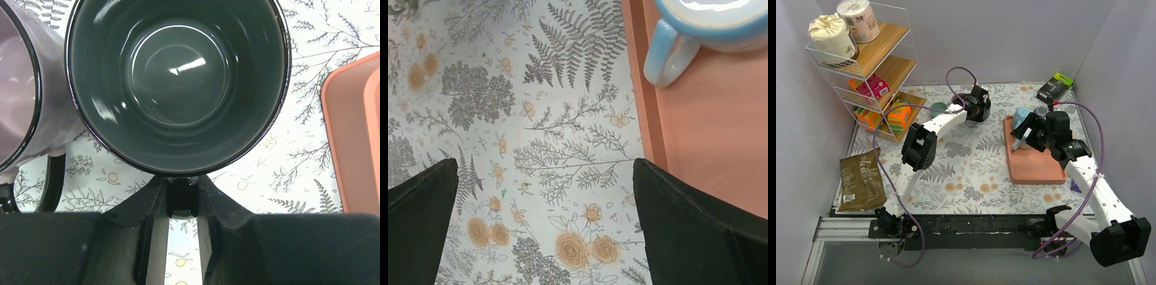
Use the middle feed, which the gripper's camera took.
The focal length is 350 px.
Is the tray located at (759, 144) sitting left or right of the fingertips? Tell me briefly.
Going by the photo, right.
How far ahead of the fingertips, in the direction they point, is the tray located at (759, 144)? No need to be exact. Answer in a sentence.
That'd be 7 centimetres.
